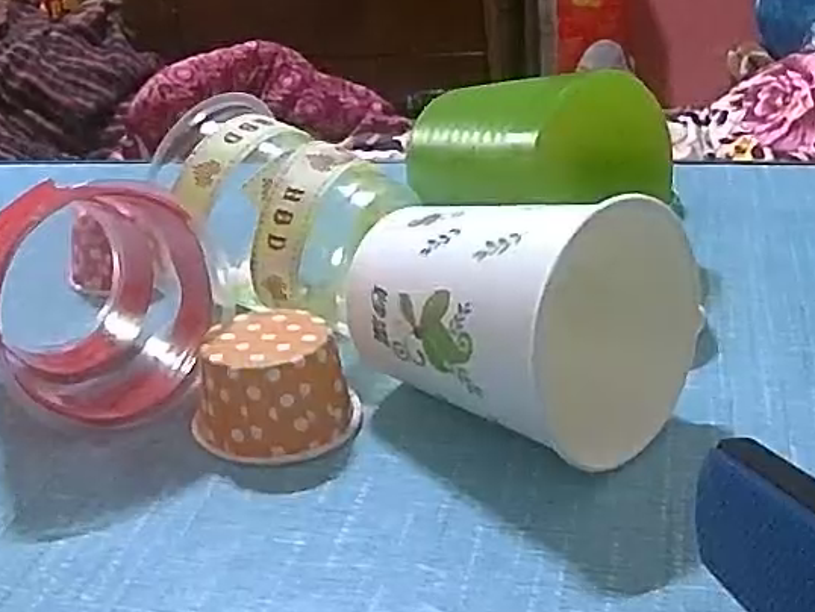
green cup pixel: [544, 123]
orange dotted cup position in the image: [274, 388]
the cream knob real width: Can't see any cream knob.
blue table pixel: [355, 608]
